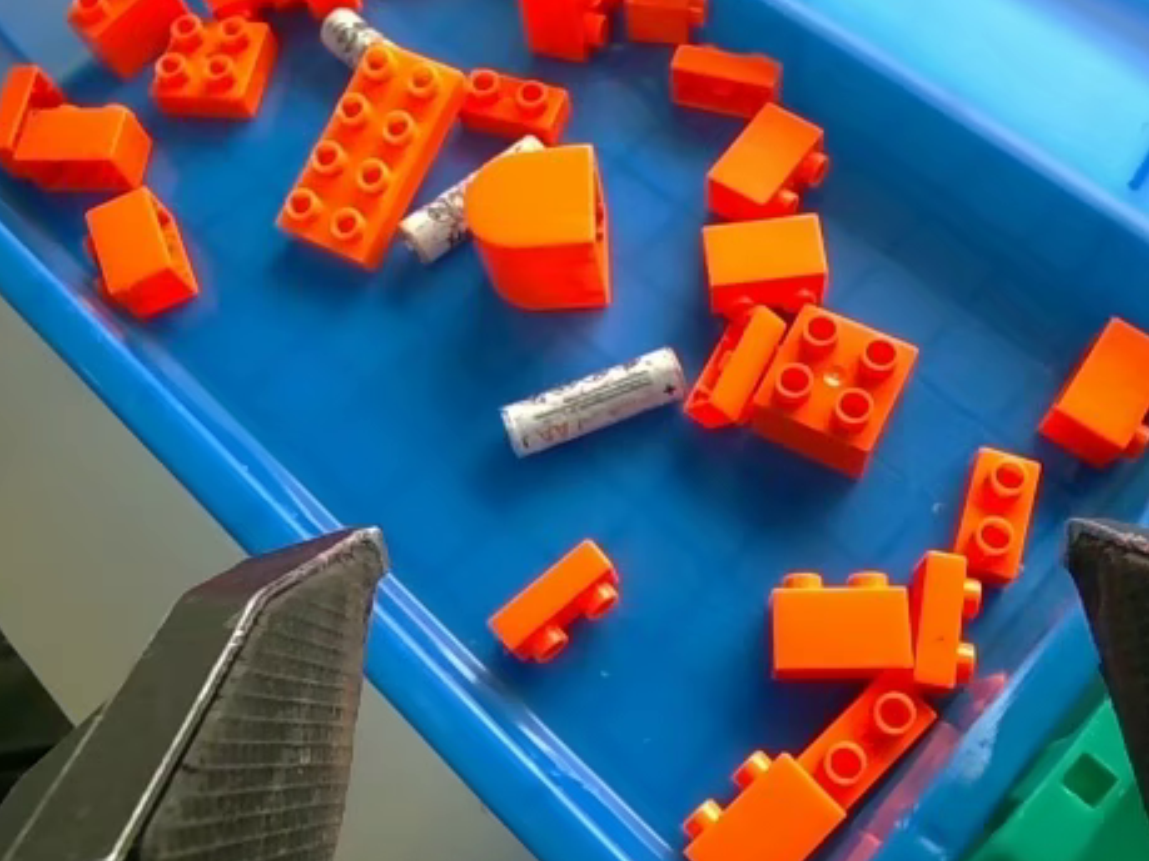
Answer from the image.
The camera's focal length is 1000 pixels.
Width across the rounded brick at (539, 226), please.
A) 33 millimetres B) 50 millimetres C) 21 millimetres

A) 33 millimetres

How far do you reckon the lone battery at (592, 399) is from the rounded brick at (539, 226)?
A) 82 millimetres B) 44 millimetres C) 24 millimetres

B) 44 millimetres

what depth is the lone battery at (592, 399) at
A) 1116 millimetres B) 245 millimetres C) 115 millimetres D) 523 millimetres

B) 245 millimetres

